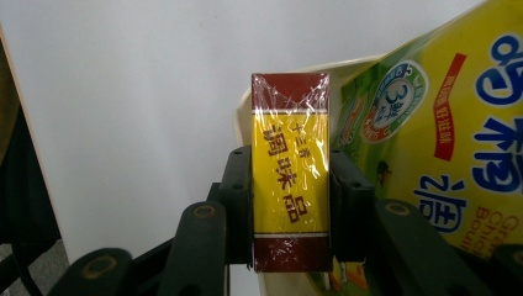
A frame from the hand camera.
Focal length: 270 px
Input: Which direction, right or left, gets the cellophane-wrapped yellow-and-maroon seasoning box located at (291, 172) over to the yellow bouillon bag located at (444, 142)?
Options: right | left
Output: right
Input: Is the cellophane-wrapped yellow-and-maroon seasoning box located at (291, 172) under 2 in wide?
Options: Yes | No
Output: Yes
